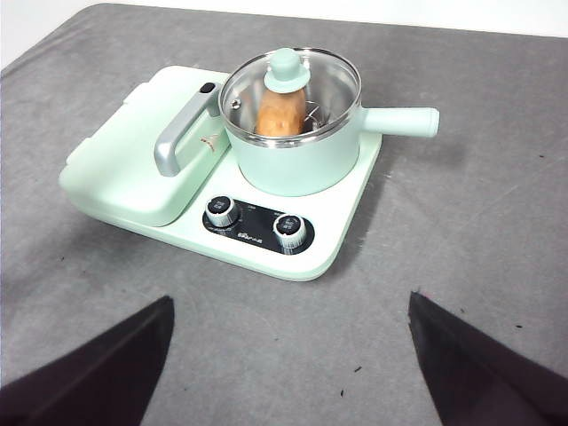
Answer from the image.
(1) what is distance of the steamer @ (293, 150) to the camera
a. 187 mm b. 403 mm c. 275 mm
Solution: b. 403 mm
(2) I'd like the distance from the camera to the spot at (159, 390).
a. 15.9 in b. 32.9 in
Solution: a. 15.9 in
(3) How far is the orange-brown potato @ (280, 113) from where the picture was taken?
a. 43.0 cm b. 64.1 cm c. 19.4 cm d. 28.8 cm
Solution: a. 43.0 cm
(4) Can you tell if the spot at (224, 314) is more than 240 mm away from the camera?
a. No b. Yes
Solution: b. Yes
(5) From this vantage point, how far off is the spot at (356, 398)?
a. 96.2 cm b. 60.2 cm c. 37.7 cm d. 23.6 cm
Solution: c. 37.7 cm
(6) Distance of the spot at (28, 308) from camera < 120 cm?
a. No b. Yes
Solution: b. Yes
